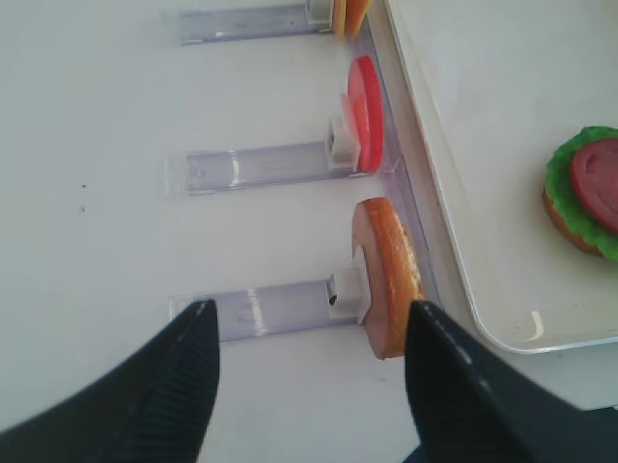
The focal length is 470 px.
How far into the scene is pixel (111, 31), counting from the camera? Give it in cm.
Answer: Approx. 42.1 centimetres
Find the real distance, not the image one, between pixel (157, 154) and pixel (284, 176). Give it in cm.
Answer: Approx. 10.1 centimetres
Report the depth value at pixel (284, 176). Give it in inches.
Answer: Approx. 14.5 inches
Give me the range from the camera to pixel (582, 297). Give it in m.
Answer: Approx. 0.337 metres
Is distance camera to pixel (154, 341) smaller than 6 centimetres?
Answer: No
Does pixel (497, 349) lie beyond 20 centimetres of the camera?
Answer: Yes
